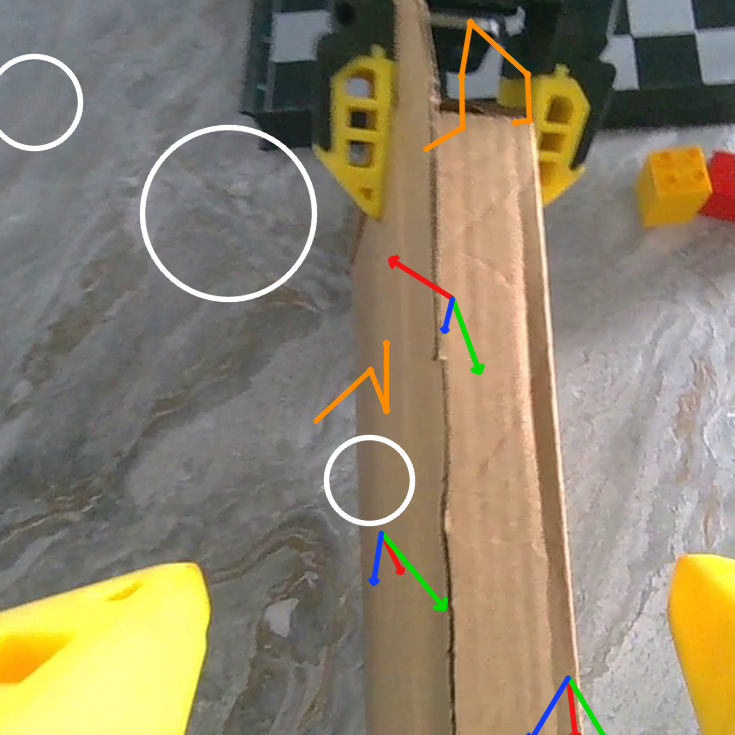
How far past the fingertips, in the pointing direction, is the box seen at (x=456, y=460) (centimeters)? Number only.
8
